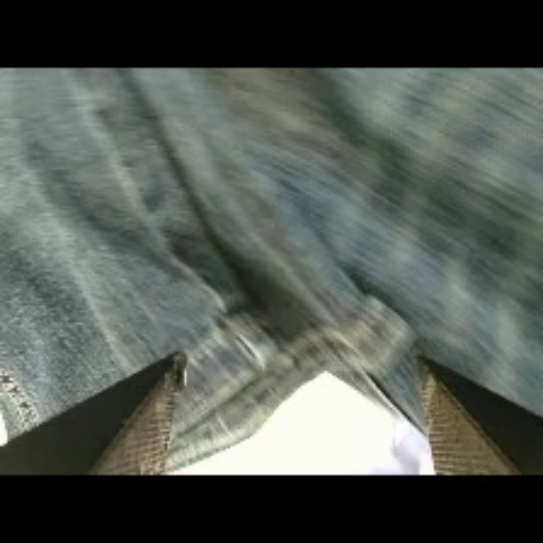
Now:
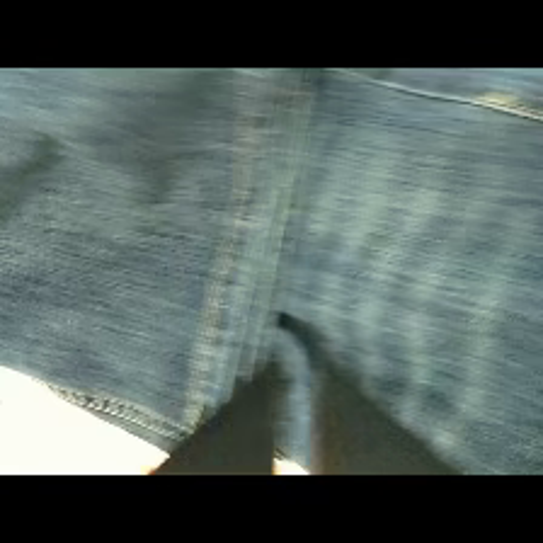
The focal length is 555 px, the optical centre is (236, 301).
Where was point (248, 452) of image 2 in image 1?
on the gripper
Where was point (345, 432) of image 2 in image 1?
on the gripper
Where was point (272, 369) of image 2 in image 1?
on the gripper
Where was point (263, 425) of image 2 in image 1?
on the gripper
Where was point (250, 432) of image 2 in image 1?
on the gripper
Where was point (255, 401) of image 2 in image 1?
on the gripper
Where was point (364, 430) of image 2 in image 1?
on the gripper
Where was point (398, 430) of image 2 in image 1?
on the gripper
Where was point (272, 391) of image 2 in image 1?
on the gripper
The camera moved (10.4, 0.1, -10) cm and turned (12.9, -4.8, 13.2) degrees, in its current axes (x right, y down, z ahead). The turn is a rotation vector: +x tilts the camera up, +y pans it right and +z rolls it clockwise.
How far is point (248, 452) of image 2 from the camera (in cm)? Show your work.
Match in image 1: it moves with the camera, so can't triangulate
Estimated depth ≈ 10.6 cm
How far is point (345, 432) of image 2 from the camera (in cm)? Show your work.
Match in image 1: it moves with the camera, so can't triangulate
Estimated depth ≈ 11.6 cm
